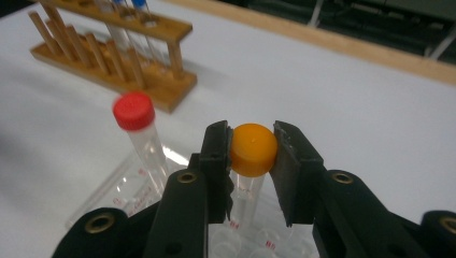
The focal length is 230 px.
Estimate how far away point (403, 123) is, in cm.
29.4
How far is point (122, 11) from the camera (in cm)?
26.9
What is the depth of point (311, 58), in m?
0.373
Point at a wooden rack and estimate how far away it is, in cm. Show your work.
Position in the image: (157, 83)
Edge pixels: (47, 14), (195, 74)
Span in pixels = sqrt((195 - 47)^2 + (74 - 14)^2) = 160 px
Real span: about 22.6 cm
Depth = focal length * real span / span in pixels = 230 * 22.6 / 160 = 32.5 cm
